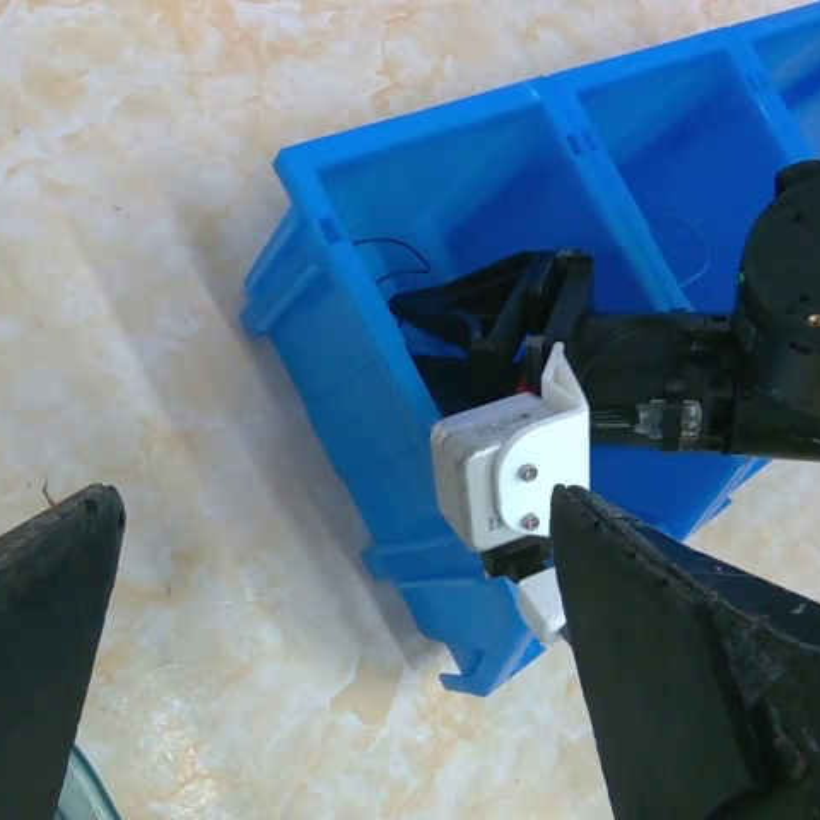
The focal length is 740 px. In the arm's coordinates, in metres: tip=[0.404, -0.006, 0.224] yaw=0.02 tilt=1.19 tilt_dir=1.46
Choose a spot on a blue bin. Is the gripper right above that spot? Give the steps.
Blue bin: at (696, 111)
Where the gripper would land: (191, 580)
Gap right in the picture ≈ 0.273 m
Gap up in the picture ≈ 0.274 m
Picture right, in the arm's axes = (cos(yaw), sin(yaw)) = (cos(0.02), sin(0.02)) = (1.000, 0.020)
Picture up, in the arm's axes = (-sin(yaw), cos(yaw)) = (-0.020, 1.000)
Move = gap right · picture right + gap up · picture up = 0.273 · (1.000, 0.020) + 0.274 · (-0.020, 1.000) = (0.268, 0.279) m
Goal = tip + move = (0.404, -0.006) + (0.268, 0.279) = (0.672, 0.273) m
Distance to move = √(0.268² + 0.279²) = 0.387 m
Lined up (within 0.02 m)? 0.387 ≥ 0.02, so no
